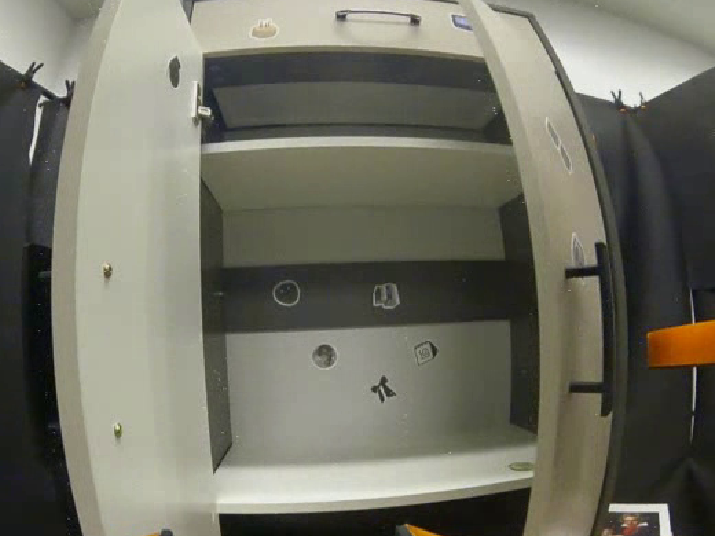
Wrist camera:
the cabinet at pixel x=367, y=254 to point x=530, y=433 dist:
0.418m.
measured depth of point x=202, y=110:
0.448m.
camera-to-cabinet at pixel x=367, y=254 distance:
0.701m.
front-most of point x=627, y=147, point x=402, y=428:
Point x=402, y=428.
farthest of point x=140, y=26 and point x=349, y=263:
Point x=349, y=263.
